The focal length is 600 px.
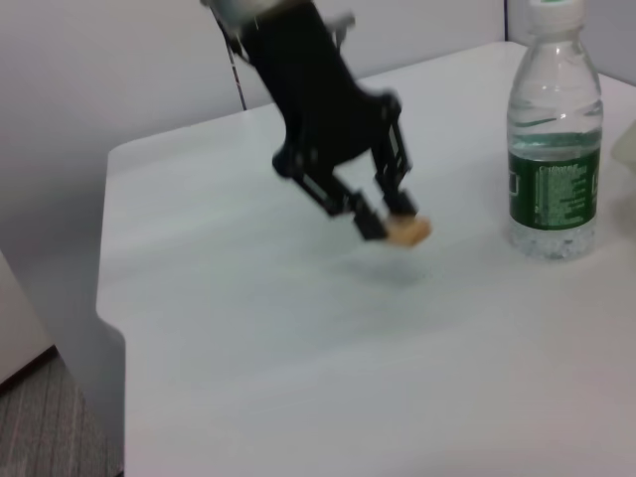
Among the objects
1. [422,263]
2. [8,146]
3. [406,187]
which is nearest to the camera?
[422,263]

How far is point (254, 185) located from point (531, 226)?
30.9cm

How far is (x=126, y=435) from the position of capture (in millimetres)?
375

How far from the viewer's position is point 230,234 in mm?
564

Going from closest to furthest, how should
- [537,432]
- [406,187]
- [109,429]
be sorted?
[537,432] → [406,187] → [109,429]

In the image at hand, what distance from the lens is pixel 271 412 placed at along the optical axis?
369 millimetres

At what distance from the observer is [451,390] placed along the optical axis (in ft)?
1.176

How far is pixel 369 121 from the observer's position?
371 millimetres

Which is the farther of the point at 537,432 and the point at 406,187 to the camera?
the point at 406,187

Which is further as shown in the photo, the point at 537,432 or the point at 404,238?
the point at 404,238

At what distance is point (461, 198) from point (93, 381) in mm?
758

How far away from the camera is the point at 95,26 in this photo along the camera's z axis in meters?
0.760

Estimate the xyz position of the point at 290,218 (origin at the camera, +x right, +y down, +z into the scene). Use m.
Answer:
(-0.032, -0.020, 0.569)

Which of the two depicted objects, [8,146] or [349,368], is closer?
[349,368]

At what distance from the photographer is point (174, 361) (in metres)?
0.427

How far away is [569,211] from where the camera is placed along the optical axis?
16.55 inches

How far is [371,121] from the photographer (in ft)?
1.221

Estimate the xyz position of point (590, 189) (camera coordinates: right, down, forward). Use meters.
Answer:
(0.182, -0.035, 0.416)

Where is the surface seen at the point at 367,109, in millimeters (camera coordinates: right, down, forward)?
(26, -79, 368)

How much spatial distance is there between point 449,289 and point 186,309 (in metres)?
0.205

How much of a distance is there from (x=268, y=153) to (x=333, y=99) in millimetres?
361

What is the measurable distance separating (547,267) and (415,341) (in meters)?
0.118

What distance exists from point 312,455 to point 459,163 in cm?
35.8
